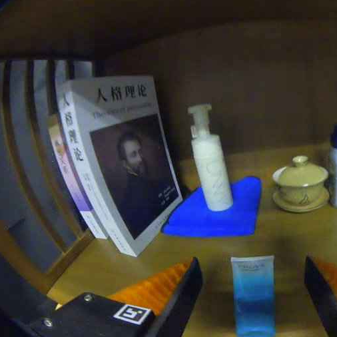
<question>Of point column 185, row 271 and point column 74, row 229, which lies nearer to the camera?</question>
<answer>point column 185, row 271</answer>
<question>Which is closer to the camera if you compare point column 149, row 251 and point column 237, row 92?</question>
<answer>point column 149, row 251</answer>
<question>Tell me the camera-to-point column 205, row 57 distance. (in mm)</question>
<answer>346 mm</answer>
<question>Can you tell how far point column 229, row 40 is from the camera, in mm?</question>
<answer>318 mm</answer>
